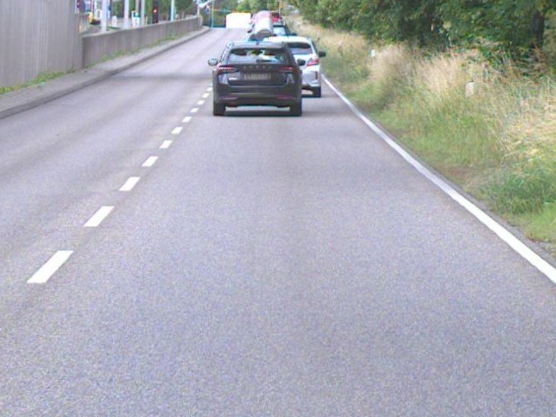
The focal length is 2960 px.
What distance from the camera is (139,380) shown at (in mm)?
13544

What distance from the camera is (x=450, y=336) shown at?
51.7ft

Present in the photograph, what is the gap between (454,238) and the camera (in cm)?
2369

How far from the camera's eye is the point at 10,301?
17648 millimetres

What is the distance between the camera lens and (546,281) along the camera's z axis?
19.6 m

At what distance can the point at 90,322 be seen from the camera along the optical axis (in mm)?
16382

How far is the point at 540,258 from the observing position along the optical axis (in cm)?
2137
